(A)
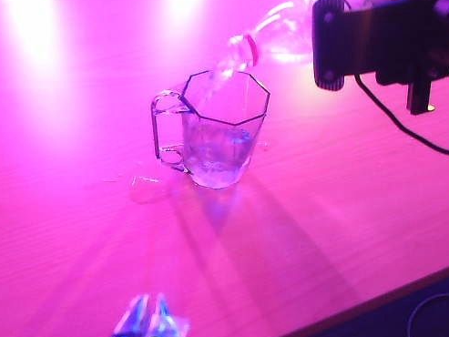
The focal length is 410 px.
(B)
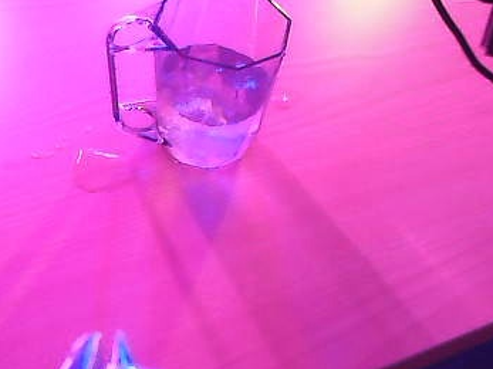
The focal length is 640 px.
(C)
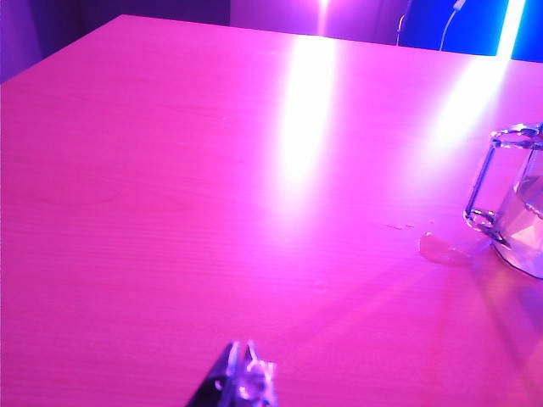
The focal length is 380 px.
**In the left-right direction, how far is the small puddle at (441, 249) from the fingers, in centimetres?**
right by 14.1

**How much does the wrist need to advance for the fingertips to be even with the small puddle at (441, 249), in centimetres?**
19.6

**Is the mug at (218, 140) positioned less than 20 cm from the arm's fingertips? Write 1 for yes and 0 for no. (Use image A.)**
0

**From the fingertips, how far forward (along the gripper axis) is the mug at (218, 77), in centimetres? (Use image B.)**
25.5

